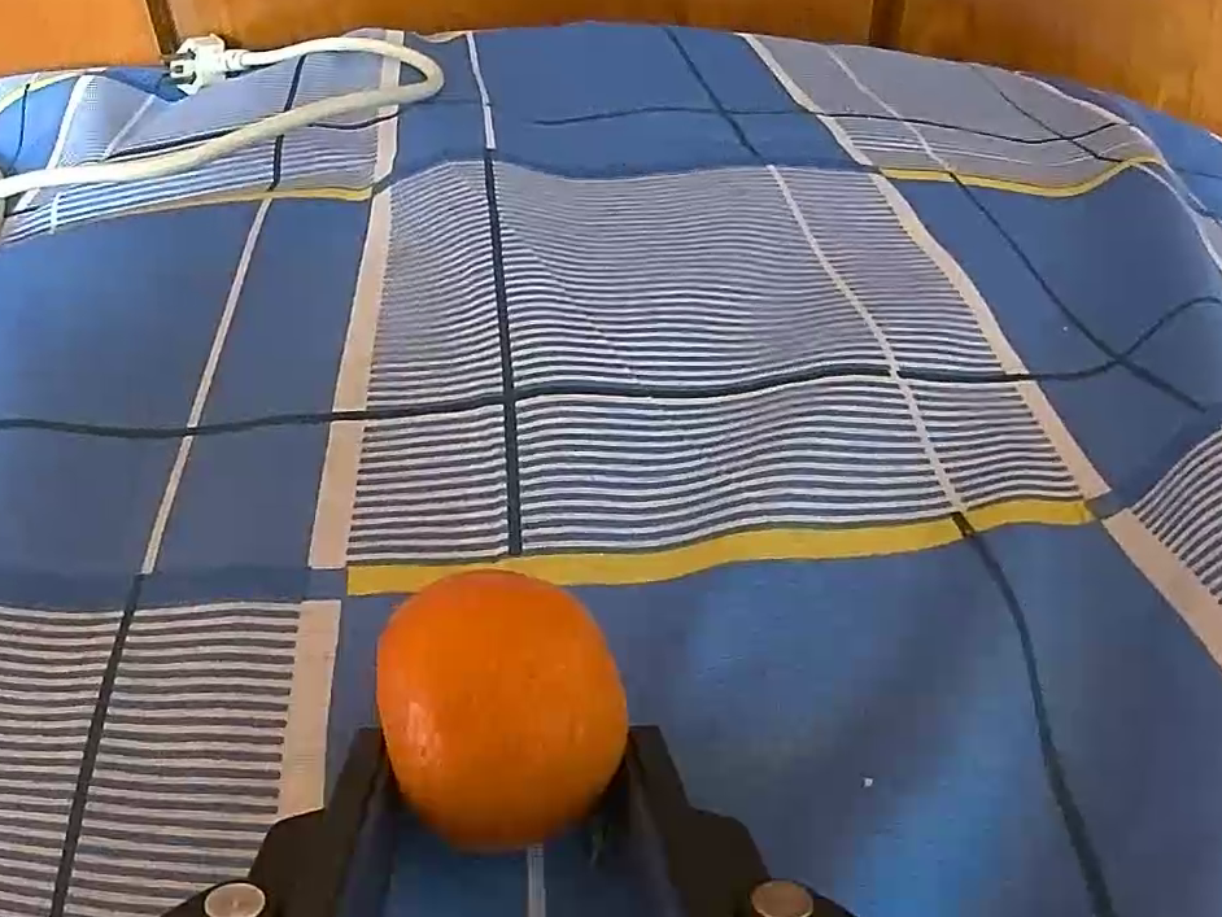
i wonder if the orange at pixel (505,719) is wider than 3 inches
nope

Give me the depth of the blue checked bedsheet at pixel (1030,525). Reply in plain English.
The blue checked bedsheet sits 5.7 inches from the camera.

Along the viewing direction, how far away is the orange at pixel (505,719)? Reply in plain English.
The orange at pixel (505,719) lies at roughly 4.2 inches from the camera.

